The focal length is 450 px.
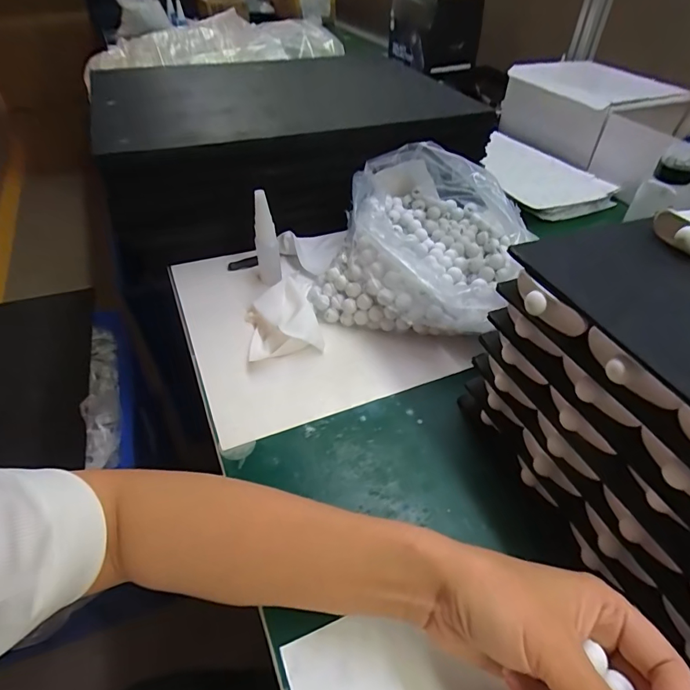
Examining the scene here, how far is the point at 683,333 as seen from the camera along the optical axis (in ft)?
0.757

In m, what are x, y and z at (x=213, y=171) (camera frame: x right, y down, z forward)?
(-0.144, -0.189, 0.486)

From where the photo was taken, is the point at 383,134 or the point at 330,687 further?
the point at 383,134

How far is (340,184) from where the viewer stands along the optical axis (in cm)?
54.7

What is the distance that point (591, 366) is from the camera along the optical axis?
26.0 centimetres

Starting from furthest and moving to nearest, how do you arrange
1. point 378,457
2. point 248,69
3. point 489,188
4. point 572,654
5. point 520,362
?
point 248,69 → point 489,188 → point 378,457 → point 520,362 → point 572,654

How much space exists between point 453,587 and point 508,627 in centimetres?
3.0

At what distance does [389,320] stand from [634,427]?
0.805 ft

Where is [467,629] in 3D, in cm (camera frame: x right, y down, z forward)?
(5.9, 13.7, 21.3)

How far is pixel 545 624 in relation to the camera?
7.72 inches

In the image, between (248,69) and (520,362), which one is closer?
(520,362)

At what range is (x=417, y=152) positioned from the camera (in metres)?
0.540

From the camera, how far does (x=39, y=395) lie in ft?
3.073

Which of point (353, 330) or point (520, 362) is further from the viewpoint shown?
point (353, 330)

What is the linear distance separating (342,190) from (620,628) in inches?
19.04

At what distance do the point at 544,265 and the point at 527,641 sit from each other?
0.208 metres

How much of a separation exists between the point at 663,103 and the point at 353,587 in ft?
2.999

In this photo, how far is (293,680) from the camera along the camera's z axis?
0.255 metres

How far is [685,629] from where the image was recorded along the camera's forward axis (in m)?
0.242

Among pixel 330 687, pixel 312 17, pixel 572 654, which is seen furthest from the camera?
pixel 312 17

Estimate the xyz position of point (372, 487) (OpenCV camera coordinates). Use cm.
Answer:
(2.1, 11.0, 34.4)

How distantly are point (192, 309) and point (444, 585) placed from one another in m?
0.365

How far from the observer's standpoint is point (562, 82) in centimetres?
85.2
